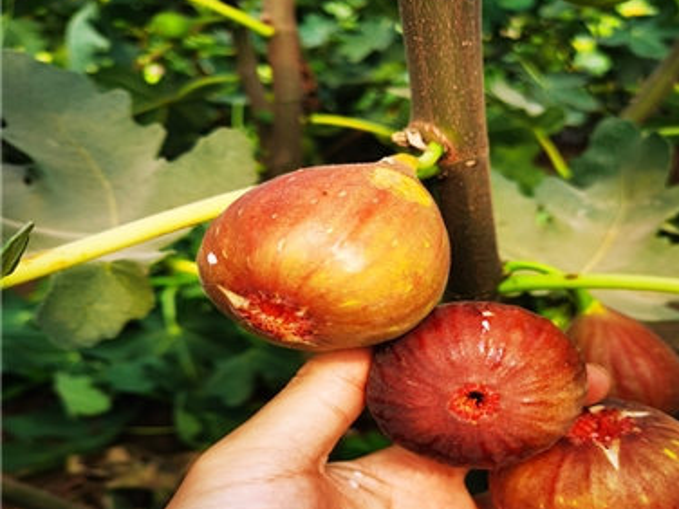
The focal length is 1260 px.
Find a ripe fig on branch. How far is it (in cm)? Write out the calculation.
Position in the image: (329, 257)
Edge pixels: (199, 275), (446, 237)
Size in pixels = √((446 − 199)² + (275 − 237)²) = 250 px
Physical size ≈ 6.2 cm
Distance from the camera = focal length × physical size / size in pixels = 1260 × 6.2 / 250 = 31.2 cm
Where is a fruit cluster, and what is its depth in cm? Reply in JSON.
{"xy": [465, 358], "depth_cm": 33.8}
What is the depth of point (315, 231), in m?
0.309
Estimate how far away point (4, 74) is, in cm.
39.3
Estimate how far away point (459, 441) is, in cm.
34.0
